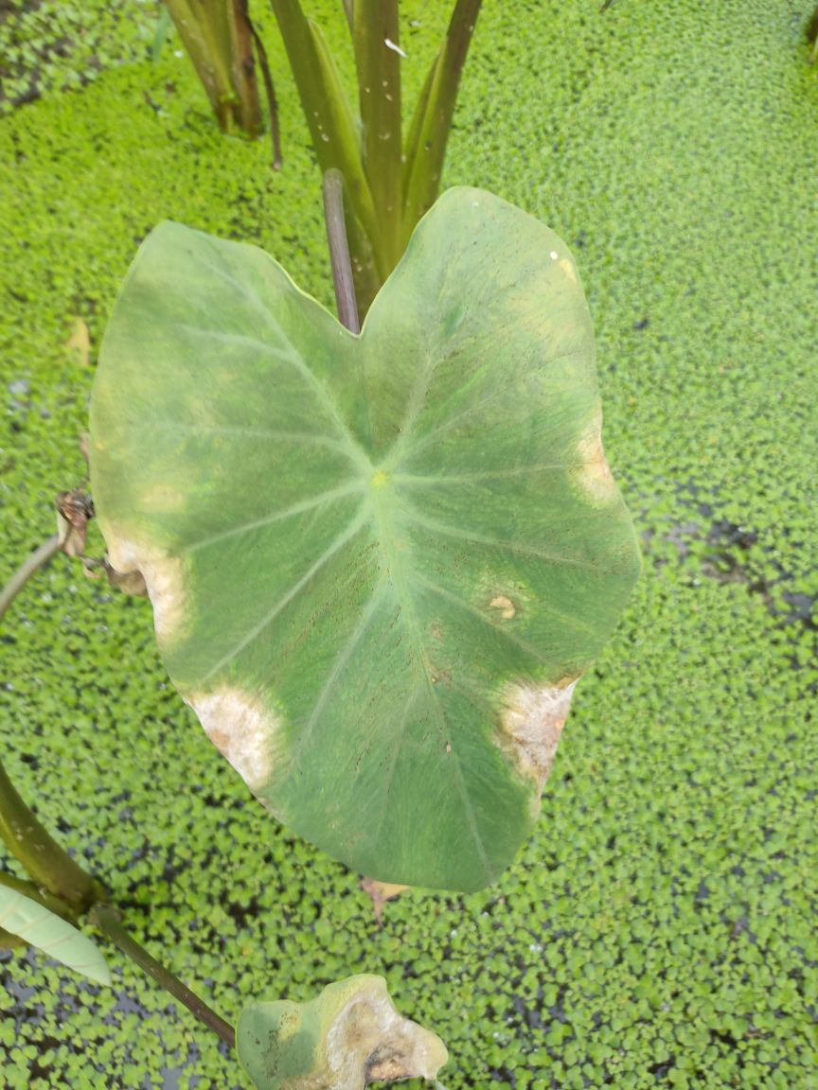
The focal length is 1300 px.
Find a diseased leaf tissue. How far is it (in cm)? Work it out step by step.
Position in the image: (368, 526)
Opposite edges: (265, 254), (451, 887)
Apparent size = √((451 - 265)² + (887 - 254)²) = 660 px
Physical size ≈ 26.1 cm
Depth = focal length · physical size / apparent size = 1300 · 26.1 / 660 = 51.4 cm
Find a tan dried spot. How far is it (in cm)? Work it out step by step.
Position in the image: (536, 726)
Opposite edges: (525, 777), (544, 688)
Apparent size = √((544 - 525)² + (777 - 688)²) = 91 px
Physical size ≈ 3.7 cm
Depth = focal length · physical size / apparent size = 1300 · 3.7 / 91 = 52.9 cm
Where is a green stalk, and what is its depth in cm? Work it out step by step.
Position in the image: (159, 972)
Opposite edges: (92, 909), (235, 1044)
Apparent size = √((235 - 92)² + (1044 - 909)²) = 197 px
Physical size ≈ 10.2 cm
Depth = focal length · physical size / apparent size = 1300 · 10.2 / 197 = 67.3 cm
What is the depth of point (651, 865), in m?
0.78
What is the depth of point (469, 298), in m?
0.51
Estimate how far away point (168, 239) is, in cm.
47.3
